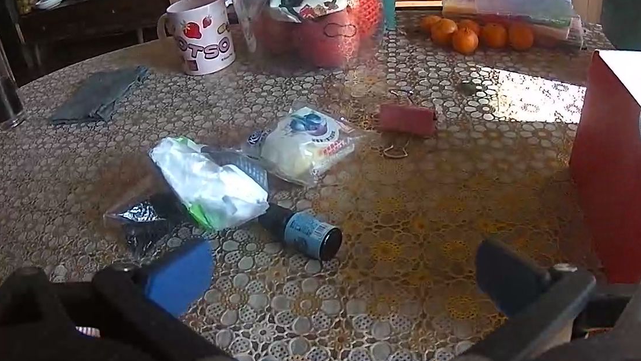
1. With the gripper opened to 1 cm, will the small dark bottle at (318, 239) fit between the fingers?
no
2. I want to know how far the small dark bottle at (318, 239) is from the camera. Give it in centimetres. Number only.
27.2
